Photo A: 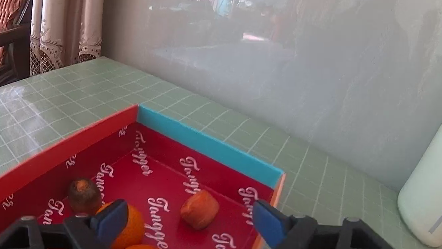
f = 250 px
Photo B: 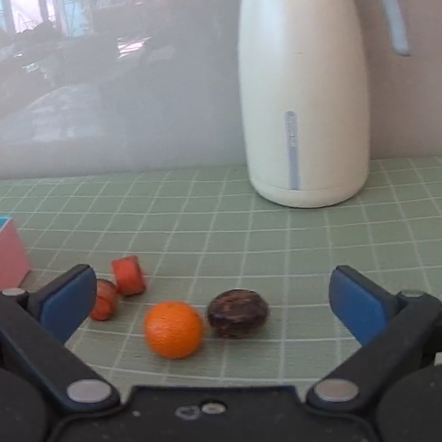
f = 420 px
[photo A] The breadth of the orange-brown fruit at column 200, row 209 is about 3.3 cm.
